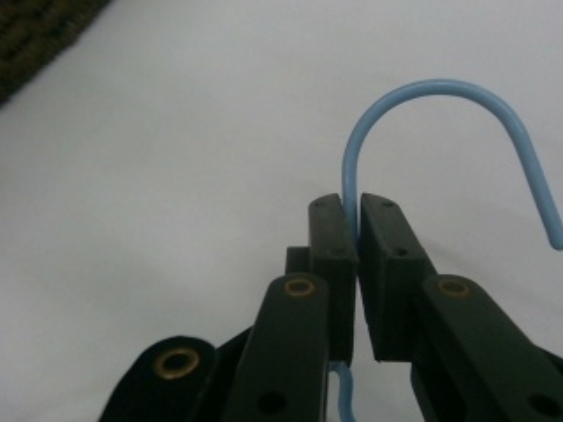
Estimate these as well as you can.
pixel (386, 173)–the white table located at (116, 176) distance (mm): 138
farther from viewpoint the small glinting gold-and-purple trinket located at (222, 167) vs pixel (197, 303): small glinting gold-and-purple trinket not visible
